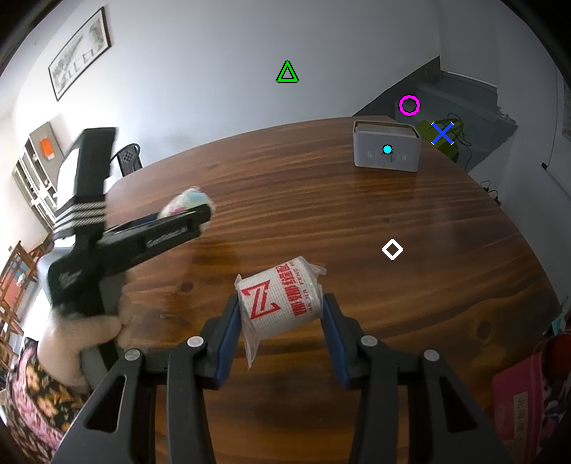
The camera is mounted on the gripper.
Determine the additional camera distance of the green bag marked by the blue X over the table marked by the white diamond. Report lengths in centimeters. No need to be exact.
53

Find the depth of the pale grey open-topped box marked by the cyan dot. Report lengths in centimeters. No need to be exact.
28

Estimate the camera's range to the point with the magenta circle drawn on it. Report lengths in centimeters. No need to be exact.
123

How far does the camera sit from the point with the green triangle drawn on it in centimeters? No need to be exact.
125

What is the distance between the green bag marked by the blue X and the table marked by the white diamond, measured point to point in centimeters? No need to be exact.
100

